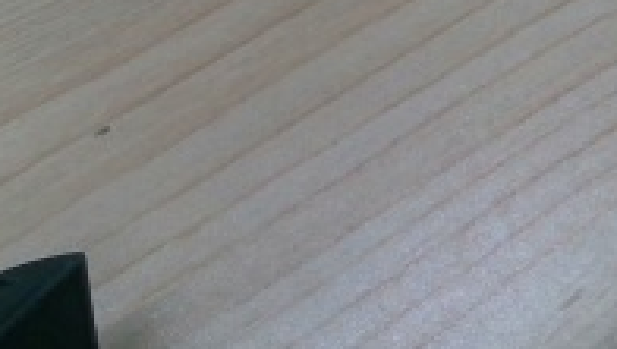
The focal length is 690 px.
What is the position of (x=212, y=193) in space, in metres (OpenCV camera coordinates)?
(-0.016, 0.004, 0.121)

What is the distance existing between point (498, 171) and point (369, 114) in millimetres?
26

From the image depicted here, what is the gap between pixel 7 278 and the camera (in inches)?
3.09

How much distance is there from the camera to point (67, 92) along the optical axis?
13.4 centimetres

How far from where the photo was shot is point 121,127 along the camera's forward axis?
0.13 metres

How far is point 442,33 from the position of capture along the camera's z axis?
136 millimetres

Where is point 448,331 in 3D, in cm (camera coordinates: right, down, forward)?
(2.2, 2.5, 10.5)

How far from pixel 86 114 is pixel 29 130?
1.0 centimetres

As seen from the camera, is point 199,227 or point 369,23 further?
point 369,23

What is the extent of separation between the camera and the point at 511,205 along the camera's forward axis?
11.6 centimetres

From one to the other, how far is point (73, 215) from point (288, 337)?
1.71 inches

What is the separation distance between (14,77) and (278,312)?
7.1cm

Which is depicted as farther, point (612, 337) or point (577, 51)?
point (577, 51)

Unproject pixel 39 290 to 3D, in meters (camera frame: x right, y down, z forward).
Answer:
(-0.029, 0.013, 0.074)

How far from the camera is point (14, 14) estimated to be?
0.475 feet

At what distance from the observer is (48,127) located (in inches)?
5.11

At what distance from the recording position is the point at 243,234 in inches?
4.57

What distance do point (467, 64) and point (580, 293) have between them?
0.05 metres

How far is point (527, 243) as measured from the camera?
11.2 centimetres

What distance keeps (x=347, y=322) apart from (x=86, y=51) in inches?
2.96

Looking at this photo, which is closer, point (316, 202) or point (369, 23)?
point (316, 202)
